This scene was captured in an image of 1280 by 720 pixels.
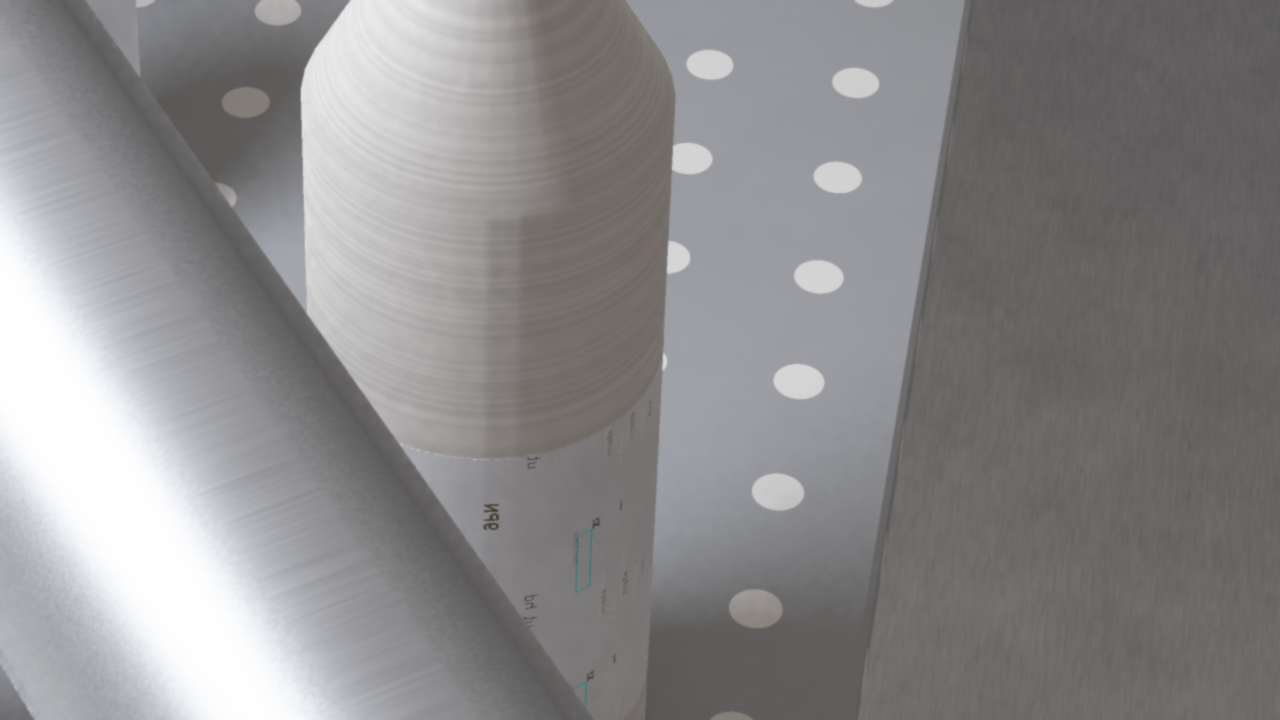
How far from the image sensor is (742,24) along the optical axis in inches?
55.42

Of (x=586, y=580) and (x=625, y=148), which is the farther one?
(x=586, y=580)

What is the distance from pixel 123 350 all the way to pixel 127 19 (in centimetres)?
62.4

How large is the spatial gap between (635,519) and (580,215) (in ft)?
0.38

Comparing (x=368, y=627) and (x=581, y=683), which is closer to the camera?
(x=368, y=627)

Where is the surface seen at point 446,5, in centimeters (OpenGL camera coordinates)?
(-4.4, 8.0, -97.1)

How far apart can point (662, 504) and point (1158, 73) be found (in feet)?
5.26

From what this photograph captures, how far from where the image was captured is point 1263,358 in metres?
2.60

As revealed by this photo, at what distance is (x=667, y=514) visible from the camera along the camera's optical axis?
4.075ft

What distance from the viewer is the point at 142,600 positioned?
61.8 cm

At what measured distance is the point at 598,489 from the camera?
3.466 ft

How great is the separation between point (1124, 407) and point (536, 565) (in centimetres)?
153.6

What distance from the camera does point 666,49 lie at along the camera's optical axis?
139.7 centimetres

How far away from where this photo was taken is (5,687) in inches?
46.65

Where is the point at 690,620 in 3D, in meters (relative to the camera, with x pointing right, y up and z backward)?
(0.014, -0.073, -1.212)

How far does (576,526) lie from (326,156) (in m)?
0.12

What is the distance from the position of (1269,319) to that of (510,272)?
5.527 feet

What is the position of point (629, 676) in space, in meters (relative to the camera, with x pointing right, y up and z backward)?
(-0.003, -0.082, -1.121)

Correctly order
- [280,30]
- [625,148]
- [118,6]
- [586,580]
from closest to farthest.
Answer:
[625,148] → [586,580] → [118,6] → [280,30]

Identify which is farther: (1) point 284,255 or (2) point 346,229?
(1) point 284,255

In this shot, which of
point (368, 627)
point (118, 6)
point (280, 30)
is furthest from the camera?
point (280, 30)

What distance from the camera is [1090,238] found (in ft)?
8.78

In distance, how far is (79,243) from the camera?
654 mm
